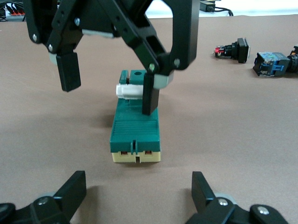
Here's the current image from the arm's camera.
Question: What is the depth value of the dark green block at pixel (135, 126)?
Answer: 163 millimetres

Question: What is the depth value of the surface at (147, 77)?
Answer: 149 millimetres

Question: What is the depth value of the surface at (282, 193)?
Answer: 145 millimetres

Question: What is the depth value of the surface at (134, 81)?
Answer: 195 millimetres

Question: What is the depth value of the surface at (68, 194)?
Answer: 121 millimetres

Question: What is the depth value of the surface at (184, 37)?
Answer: 125 millimetres

